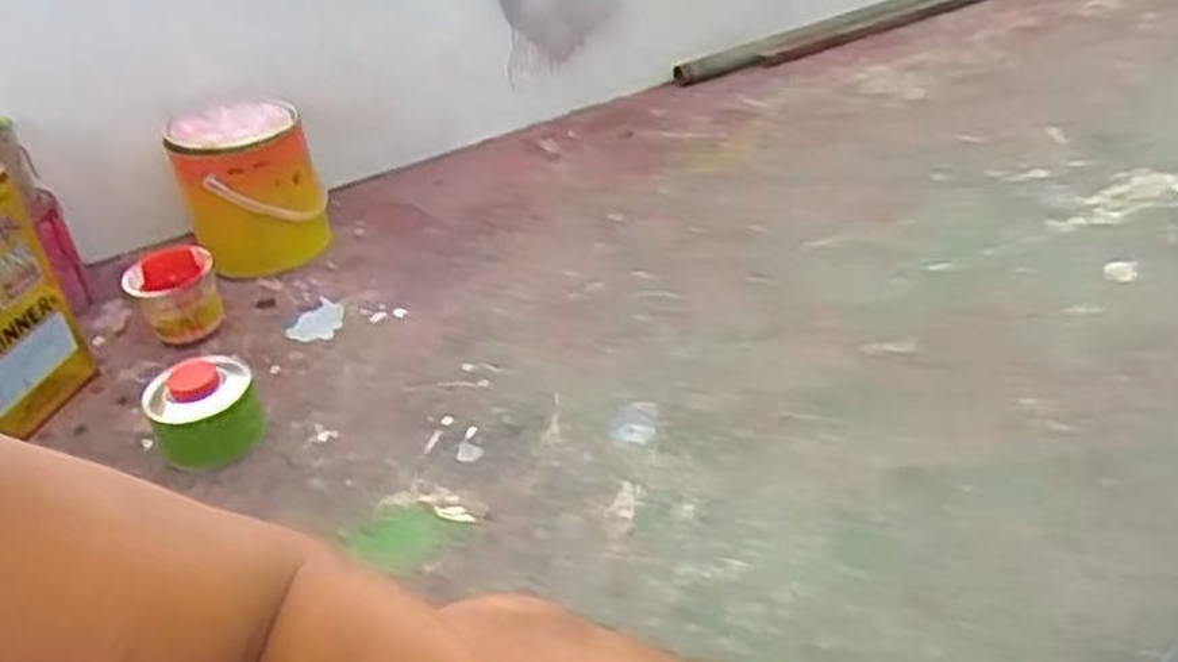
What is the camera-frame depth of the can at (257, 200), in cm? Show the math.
Edges: (221, 104), (282, 273)
Physical size across the view ≈ 21.9 cm
Apparent size = √((282 − 221)² + (273 − 104)²) = 180 px
Focal length ≈ 1050 px
Depth = focal length × physical size ÷ apparent size = 1050 × 21.9 ÷ 180 = 127.8 cm
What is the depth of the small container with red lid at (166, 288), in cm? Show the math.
Edges: (123, 291), (219, 291)
Physical size across the view ≈ 10.8 cm
Apparent size = 219 − 123 = 96 px
Depth = focal length × physical size ÷ apparent size = 1050 × 10.8 ÷ 96 = 118.1 cm
